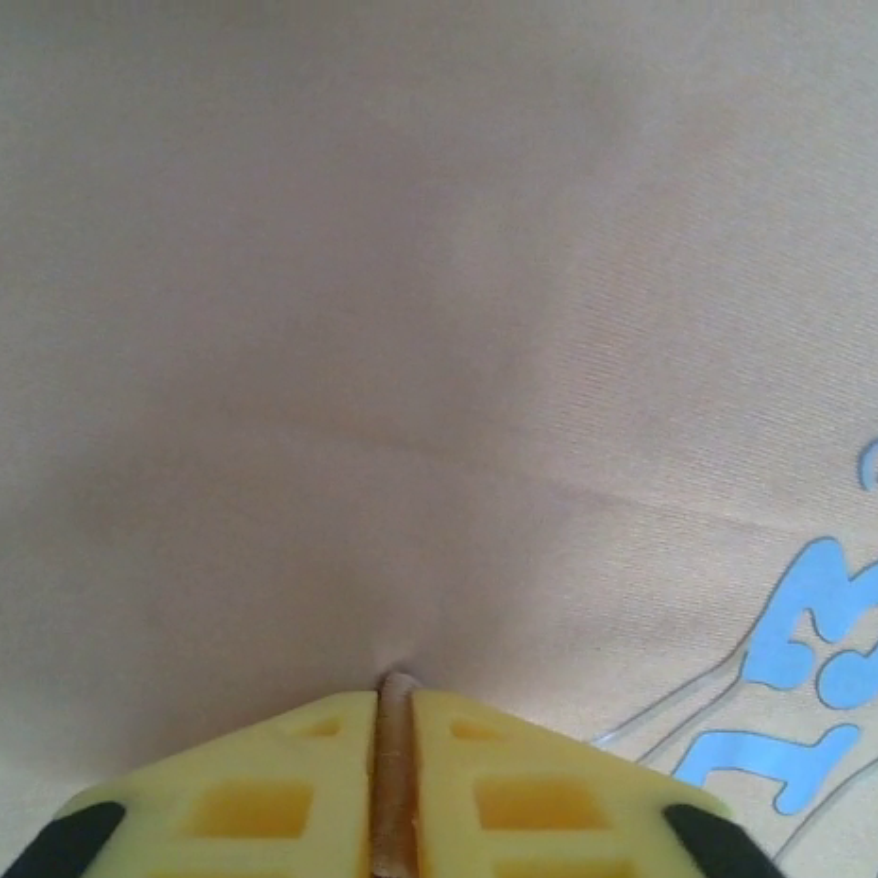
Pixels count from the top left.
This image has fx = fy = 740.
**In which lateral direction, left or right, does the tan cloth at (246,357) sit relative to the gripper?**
Left

